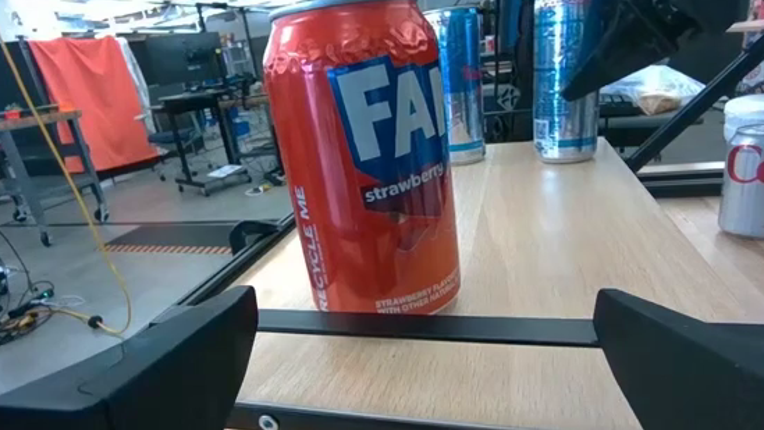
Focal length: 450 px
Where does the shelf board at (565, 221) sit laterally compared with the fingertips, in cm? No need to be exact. 10cm to the right
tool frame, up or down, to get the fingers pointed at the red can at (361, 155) Up
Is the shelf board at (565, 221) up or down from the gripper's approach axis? Down
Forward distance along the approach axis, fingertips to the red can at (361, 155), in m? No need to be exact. About 0.06m
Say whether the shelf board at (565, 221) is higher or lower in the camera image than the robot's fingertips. Higher
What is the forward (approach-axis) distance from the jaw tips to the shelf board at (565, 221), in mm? About 158mm
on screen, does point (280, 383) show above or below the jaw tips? Below
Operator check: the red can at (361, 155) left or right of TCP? Left
